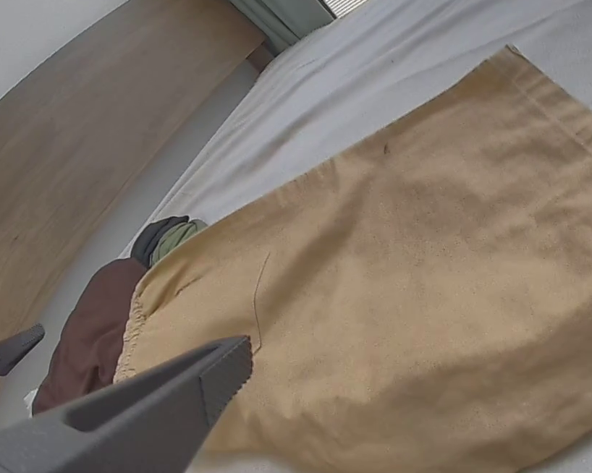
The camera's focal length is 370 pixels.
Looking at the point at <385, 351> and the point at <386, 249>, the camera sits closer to the point at <385, 351>.
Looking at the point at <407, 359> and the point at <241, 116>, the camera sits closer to the point at <407, 359>.
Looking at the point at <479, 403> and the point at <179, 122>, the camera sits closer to the point at <479, 403>.
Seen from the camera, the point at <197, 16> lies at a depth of 45 inches.
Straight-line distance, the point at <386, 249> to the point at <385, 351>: 3 inches.
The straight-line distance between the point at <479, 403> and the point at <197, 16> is 53 inches.
